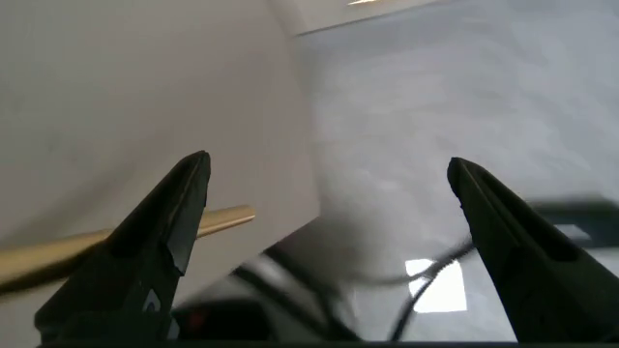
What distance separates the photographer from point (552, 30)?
0.694 metres

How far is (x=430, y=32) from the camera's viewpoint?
2.418 feet

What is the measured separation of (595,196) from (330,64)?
0.627 metres

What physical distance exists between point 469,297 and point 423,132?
37.0cm

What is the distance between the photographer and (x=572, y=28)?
0.688 m

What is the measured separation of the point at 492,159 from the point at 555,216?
0.549 ft

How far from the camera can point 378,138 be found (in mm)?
742

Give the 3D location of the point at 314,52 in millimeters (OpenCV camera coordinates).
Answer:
(15, -296, 780)

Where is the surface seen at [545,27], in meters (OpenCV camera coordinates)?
(0.525, -0.321, 0.696)

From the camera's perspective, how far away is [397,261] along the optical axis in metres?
0.709

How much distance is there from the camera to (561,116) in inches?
26.16

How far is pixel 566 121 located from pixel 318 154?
533mm

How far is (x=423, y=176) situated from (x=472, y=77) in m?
0.251

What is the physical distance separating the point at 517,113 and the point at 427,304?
46.6cm

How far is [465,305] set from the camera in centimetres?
67.1

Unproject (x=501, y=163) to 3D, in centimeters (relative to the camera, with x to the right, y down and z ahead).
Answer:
(41.2, -1.9, 67.5)

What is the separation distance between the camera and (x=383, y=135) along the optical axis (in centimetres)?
74.0

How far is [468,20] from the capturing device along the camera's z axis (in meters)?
0.724
